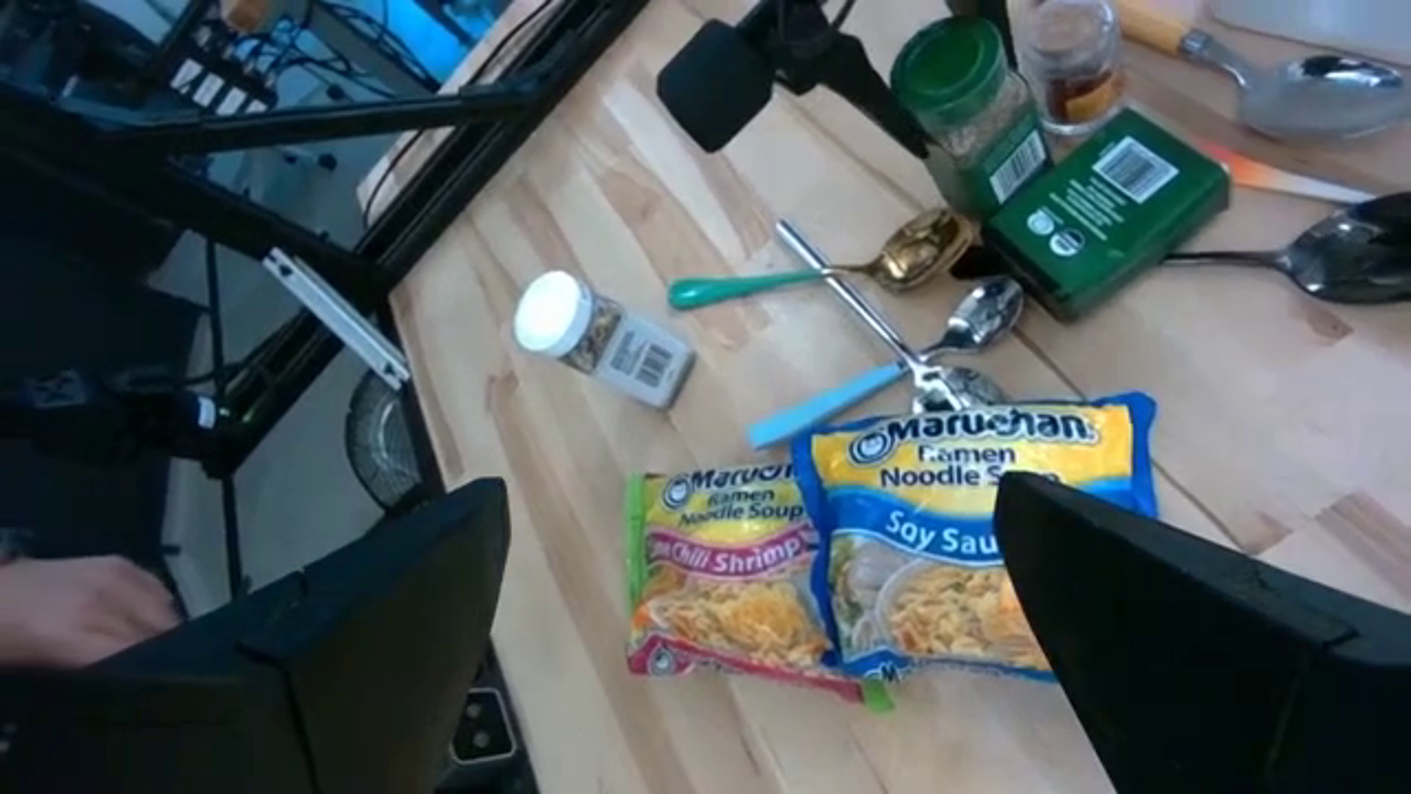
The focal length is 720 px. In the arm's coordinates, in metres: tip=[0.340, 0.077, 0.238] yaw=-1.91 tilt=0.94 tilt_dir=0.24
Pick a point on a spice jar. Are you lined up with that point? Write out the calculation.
Spice jar: at (576, 327)
Spot straight below the gripper: (1087, 617)
Offset right in the image ≈ -0.193 m
Offset up in the image ≈ 0.143 m
Image right, in the arm's axes = (cos(yaw), sin(yaw)) = (cos(-1.91), sin(-1.91)) = (-0.333, -0.943)
Image up, in the arm's axes = (-sin(yaw), cos(yaw)) = (0.943, -0.333)
Move = offset right * image right + offset up * image up = -0.193 * (-0.333, -0.943) + 0.143 * (0.943, -0.333) = (0.199, 0.134) m
Target = tip + move = (0.340, 0.077) + (0.199, 0.134) = (0.539, 0.211) m
Length of the move = sqrt(0.199^2 + 0.134^2) = 0.240 m
Lined up (within 0.02 m)? 0.240 >= 0.02, so no
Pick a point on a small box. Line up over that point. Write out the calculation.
Small box: at (1090, 228)
Spot straight below the gripper: (1087, 617)
Offset right in the image ≈ 0.034 m
Offset up in the image ≈ 0.158 m
Image right, in the arm's axes = (cos(yaw), sin(yaw)) = (cos(-1.91), sin(-1.91)) = (-0.333, -0.943)
Image up, in the arm's axes = (-sin(yaw), cos(yaw)) = (0.943, -0.333)
Move = offset right * image right + offset up * image up = 0.034 * (-0.333, -0.943) + 0.158 * (0.943, -0.333) = (0.138, -0.085) m
Target = tip + move = (0.340, 0.077) + (0.138, -0.085) = (0.478, -0.008) m
Length of the move = sqrt(0.138^2 + (-0.085)^2) = 0.162 m
Lined up to begin with (within 0.02 m)? 0.162 >= 0.02, so no
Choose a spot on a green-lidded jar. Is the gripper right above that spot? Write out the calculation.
Green-lidded jar: at (962, 91)
Spot straight below the gripper: (1087, 617)
Offset right in the image ≈ 0.008 m (measured in the arm's xy plane; from this camera angle, the point appears left of the landing spot)
Offset up in the image ≈ 0.191 m
Image right, in the arm's axes = (cos(yaw), sin(yaw)) = (cos(-1.91), sin(-1.91)) = (-0.333, -0.943)
Image up, in the arm's axes = (-sin(yaw), cos(yaw)) = (0.943, -0.333)
Move = offset right * image right + offset up * image up = 0.008 * (-0.333, -0.943) + 0.191 * (0.943, -0.333) = (0.177, -0.071) m
Target = tip + move = (0.340, 0.077) + (0.177, -0.071) = (0.517, 0.006) m
Length of the move = sqrt(0.177^2 + (-0.071)^2) = 0.191 m
Lined up (within 0.02 m)? 0.191 >= 0.02, so no
